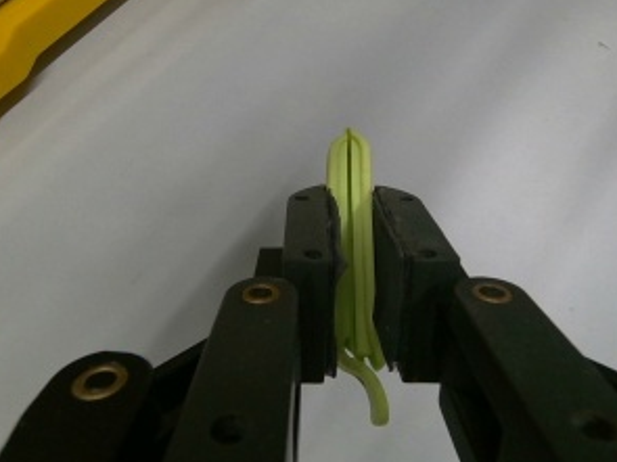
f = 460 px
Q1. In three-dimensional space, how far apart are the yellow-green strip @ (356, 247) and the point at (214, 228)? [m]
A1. 0.073m

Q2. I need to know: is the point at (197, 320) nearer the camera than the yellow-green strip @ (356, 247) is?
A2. Nope

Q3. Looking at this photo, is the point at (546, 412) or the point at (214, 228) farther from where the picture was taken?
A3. The point at (214, 228)

